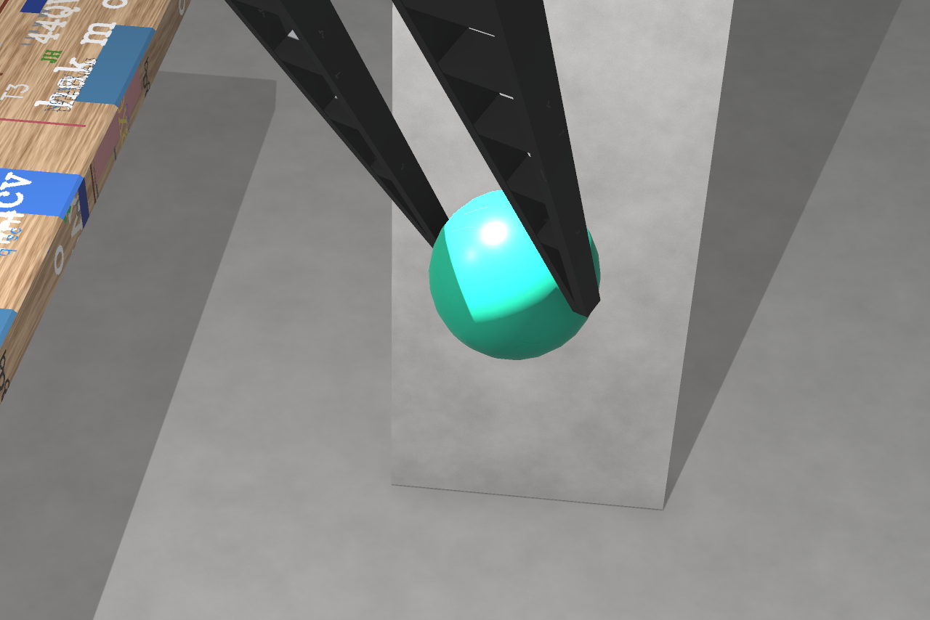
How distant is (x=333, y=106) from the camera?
1.272 ft

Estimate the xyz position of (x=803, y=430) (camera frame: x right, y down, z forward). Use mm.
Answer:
(329, 118, 1697)

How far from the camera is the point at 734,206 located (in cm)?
199.3

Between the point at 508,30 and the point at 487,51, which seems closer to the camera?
the point at 508,30

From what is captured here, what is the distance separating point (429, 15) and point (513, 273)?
0.081m

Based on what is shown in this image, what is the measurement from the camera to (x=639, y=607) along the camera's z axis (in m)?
1.513

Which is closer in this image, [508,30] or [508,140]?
[508,30]

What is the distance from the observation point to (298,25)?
1.170 ft

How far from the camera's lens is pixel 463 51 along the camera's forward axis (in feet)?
1.072

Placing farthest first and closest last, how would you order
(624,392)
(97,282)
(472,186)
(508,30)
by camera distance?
(97,282) → (624,392) → (472,186) → (508,30)

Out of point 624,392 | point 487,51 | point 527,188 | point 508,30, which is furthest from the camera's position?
point 624,392

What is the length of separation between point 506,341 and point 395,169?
4.6 centimetres

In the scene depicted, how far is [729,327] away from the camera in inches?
71.63

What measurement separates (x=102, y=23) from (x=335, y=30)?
0.731 m

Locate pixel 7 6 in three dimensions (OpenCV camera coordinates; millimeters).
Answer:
(-282, -187, 1074)

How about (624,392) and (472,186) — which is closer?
(472,186)

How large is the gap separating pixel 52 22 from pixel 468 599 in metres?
0.674

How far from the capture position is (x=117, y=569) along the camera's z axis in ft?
5.020

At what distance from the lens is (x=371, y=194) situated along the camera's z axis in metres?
1.991

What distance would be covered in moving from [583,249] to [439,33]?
0.066 metres

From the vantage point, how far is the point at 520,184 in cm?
35.3

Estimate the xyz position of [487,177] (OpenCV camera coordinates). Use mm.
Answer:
(18, -106, 1394)

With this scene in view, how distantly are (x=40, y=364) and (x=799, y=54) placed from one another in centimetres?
107.9
